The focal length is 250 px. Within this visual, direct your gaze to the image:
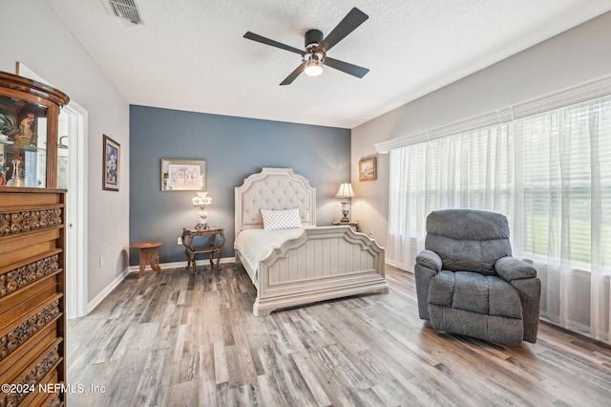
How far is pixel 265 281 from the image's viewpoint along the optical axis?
2.63m

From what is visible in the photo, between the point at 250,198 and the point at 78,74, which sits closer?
the point at 78,74

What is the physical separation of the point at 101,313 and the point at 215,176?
2.55 metres

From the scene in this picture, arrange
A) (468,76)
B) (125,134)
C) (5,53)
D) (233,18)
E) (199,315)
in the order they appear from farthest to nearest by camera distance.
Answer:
(125,134) → (468,76) → (199,315) → (233,18) → (5,53)

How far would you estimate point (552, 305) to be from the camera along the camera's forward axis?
241cm

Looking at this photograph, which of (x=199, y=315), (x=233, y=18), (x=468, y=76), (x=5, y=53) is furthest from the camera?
(x=468, y=76)

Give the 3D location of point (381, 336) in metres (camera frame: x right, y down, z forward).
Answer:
(0.65, 1.14, 2.17)

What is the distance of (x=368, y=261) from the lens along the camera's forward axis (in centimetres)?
312

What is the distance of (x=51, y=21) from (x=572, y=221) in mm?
4670

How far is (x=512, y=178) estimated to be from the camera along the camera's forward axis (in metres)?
2.71

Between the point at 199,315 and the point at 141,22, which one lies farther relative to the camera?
the point at 199,315

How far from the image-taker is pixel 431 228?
2.84 m

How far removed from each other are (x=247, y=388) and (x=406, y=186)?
3460mm

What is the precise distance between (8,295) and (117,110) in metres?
3.44

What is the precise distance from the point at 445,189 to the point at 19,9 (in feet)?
14.0

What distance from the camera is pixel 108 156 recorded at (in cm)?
313

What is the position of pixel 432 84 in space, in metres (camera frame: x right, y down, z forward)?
(1.67, -1.55, 3.32)

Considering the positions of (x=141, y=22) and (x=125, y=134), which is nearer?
(x=141, y=22)

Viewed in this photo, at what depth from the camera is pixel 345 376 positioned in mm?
1678

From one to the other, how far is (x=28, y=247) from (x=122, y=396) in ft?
3.50

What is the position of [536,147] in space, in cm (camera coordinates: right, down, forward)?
(230, -56, 253)

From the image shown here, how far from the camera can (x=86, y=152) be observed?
2.57 meters

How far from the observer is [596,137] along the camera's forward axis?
212 cm
